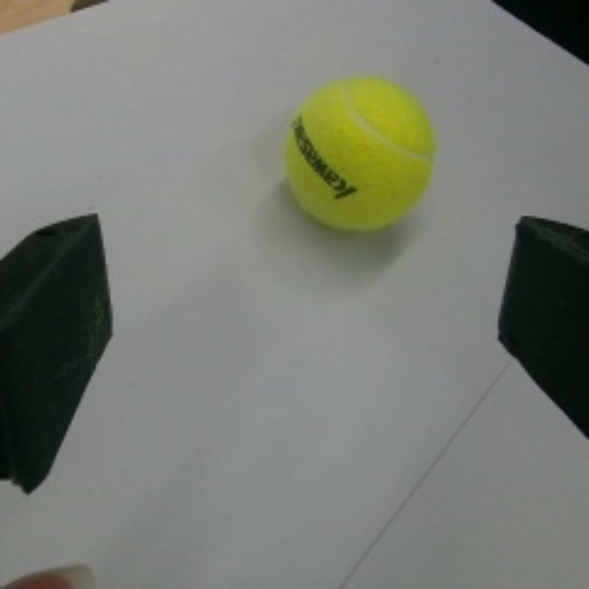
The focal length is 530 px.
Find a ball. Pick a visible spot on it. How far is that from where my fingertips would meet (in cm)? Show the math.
Where the fingertips would meet: at (295, 271), depth ≈ 10.8 cm
Ball: at (359, 153), depth ≈ 21.1 cm
Forward = object depth - fingertip depth = 21.1 - 10.8 = 10.3 cm
Right of the fingertips ≈ 3.0 cm
Down from the fingertips ≈ -5.1 cm
Distance = √(forward² + right² + down²) = √(10.3² + 3.0² + (-5.1)²) = 11.9 cm
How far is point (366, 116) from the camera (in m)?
0.212
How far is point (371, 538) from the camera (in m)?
0.185
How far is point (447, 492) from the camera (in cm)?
20.0
